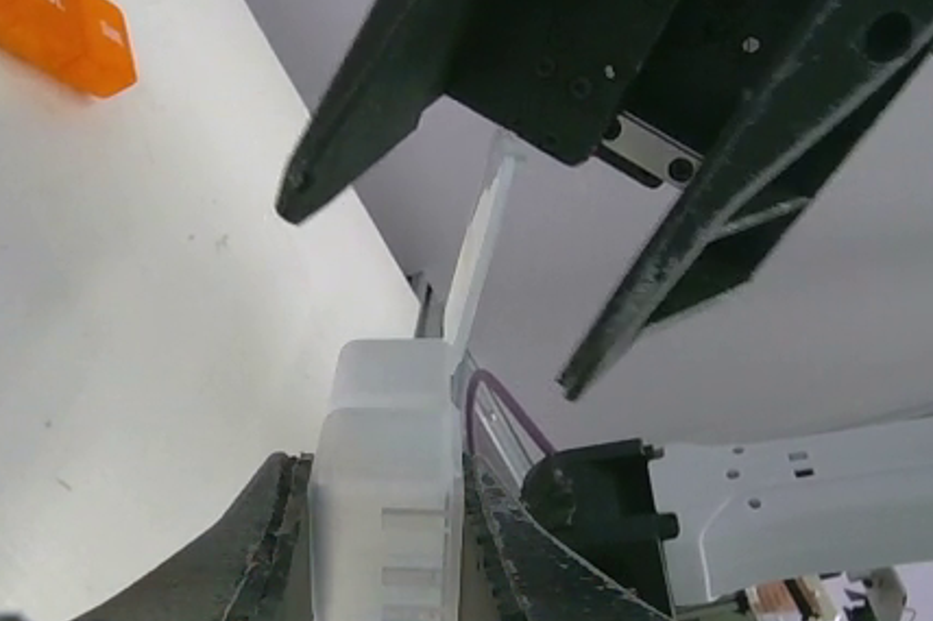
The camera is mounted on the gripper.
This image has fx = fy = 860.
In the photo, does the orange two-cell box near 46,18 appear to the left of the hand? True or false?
true

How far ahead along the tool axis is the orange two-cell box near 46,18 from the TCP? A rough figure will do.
9 in

